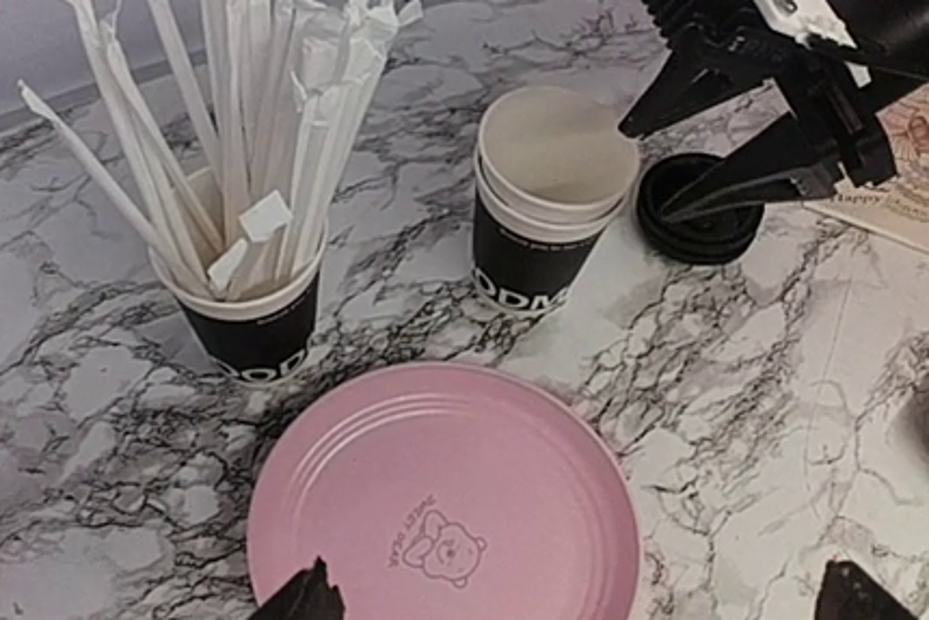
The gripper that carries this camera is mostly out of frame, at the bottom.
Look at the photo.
left or right from the gripper to the pink plate located at column 463, row 508 = Left.
the cup located at column 554, row 163 lateral side vs the fingertips = Left.
remaining stroke from the fingertips to the black lid located at column 714, row 238 = 389 mm.
forward end effector travel left to the cup located at column 554, row 163 = 327 mm.
